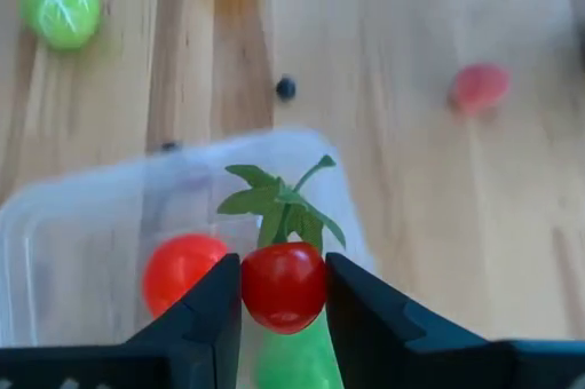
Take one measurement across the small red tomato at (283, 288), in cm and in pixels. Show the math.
Actual span ≈ 2.4 cm
Endpoints: (283, 244), (283, 333)
Apparent span = 333 − 244 = 89 px
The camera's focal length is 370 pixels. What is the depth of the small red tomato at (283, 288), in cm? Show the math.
Depth = focal length × actual span / apparent span = 370 × 2.4 / 89 = 10.0 cm
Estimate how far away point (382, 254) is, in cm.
23.8
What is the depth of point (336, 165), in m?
0.25
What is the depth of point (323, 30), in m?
0.28
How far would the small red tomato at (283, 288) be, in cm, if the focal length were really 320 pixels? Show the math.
Depth = focal length × actual span / apparent span = 320 × 2.4 / 89 = 8.6 cm
